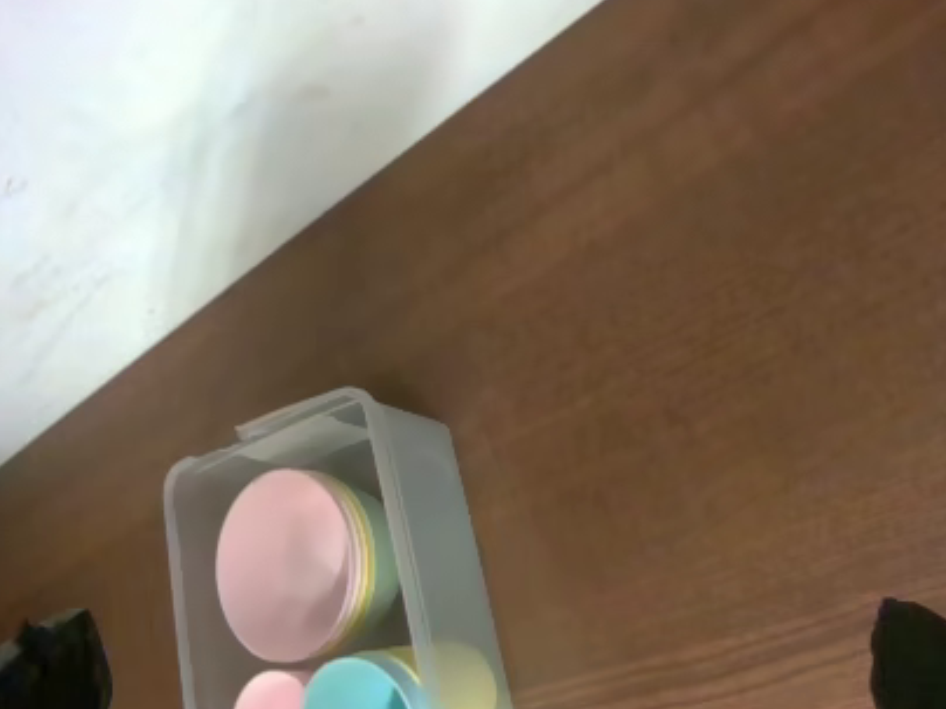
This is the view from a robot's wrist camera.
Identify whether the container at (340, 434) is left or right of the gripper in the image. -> Left.
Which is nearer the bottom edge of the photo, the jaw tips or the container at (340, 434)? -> The jaw tips.
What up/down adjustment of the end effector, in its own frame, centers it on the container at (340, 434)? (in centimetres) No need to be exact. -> Down: 17 cm.
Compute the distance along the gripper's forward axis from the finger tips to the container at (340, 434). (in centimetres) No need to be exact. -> 36 cm.
